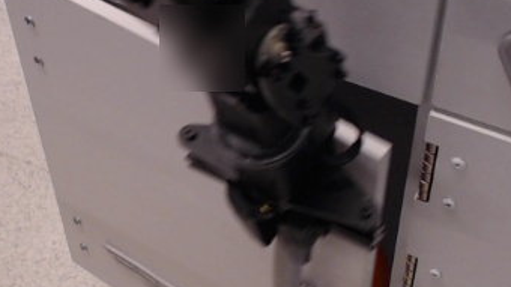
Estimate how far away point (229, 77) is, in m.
0.297
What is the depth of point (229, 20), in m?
0.282
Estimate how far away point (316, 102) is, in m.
0.356
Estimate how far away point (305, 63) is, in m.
0.331
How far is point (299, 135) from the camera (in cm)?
36.8
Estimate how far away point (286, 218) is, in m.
0.420
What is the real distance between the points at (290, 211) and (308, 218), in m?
0.011
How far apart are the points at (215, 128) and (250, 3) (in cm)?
10.2
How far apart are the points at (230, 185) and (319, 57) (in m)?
0.107
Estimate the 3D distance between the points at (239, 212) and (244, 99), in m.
0.112
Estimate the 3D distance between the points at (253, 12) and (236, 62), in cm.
1.7
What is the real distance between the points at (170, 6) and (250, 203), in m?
0.181
